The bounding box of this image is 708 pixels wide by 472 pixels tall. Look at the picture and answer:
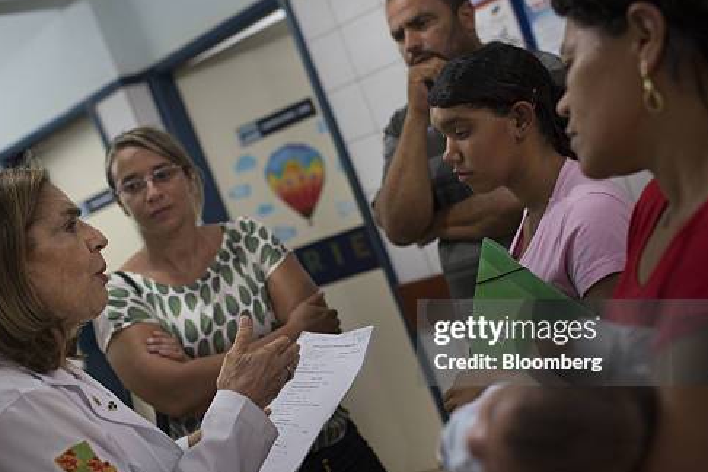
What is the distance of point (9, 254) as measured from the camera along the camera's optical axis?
1.29m

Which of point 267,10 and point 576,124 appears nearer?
point 576,124

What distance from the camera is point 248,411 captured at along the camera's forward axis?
4.38 ft

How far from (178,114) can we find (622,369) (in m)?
3.98

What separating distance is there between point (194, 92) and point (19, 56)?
1.37 meters

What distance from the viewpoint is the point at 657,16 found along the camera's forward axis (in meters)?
0.71

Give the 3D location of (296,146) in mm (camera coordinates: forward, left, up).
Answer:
(3968, 297, 462)

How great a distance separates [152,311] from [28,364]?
0.59 metres

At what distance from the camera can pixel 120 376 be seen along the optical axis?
1.84 m

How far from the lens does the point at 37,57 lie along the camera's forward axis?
15.4 feet

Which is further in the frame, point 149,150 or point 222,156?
point 222,156

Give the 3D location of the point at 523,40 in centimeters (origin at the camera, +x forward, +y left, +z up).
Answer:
(293, -64, 74)

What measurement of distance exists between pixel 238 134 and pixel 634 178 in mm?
2217

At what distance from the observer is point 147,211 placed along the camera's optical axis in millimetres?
2049

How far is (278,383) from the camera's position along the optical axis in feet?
4.73

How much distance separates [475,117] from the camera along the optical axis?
4.50 ft

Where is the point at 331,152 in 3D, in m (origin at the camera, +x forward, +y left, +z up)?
(3.86, 0.11, 0.42)

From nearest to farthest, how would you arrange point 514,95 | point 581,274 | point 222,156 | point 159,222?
point 581,274 → point 514,95 → point 159,222 → point 222,156

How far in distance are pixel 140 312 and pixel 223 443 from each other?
674 millimetres

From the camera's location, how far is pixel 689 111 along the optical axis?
73 cm

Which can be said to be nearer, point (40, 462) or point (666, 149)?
point (666, 149)

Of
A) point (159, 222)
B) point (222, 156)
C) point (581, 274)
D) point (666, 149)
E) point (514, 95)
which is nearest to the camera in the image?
point (666, 149)

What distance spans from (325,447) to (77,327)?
0.68 meters
